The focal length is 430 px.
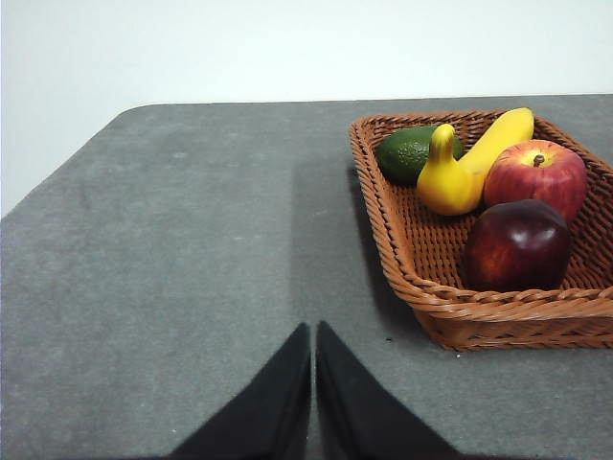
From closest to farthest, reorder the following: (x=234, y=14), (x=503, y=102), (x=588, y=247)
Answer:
1. (x=588, y=247)
2. (x=234, y=14)
3. (x=503, y=102)

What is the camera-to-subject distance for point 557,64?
2.353ft

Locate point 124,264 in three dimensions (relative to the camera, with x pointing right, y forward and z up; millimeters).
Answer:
(-151, 349, -27)

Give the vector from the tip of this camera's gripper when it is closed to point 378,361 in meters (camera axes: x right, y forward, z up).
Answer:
(0.038, 0.138, -0.049)

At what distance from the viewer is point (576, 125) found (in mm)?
602

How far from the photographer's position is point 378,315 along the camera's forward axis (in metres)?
0.293

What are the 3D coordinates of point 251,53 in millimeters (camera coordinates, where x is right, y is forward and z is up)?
(-98, 682, 278)

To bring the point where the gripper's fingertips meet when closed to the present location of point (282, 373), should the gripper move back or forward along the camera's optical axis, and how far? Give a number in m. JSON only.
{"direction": "back", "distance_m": 0.031}

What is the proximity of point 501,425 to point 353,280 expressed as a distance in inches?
5.37

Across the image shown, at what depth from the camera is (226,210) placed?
0.419 meters

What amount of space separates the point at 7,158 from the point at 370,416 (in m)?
0.875

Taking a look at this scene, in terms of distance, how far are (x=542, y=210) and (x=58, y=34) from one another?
70.5 centimetres

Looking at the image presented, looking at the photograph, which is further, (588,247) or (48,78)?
(48,78)

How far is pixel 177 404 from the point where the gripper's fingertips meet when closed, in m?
0.153

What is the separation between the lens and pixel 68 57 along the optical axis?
2.199 ft

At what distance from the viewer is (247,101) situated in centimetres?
72.1

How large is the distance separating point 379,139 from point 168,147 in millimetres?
278

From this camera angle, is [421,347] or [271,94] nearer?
[421,347]

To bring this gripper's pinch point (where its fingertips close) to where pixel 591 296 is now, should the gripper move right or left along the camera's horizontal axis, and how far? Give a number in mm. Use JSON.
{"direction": "right", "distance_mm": 136}

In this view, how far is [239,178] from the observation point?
0.477m

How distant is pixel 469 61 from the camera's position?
0.708 metres

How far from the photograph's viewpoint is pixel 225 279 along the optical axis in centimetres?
33.0

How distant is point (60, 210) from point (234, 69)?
1.238ft

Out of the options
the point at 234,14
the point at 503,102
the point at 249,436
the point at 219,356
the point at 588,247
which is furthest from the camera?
the point at 503,102

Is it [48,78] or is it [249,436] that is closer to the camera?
[249,436]

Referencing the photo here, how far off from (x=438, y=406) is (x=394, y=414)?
17.8cm

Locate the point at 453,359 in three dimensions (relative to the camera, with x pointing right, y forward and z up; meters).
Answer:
(0.084, 0.261, -0.077)
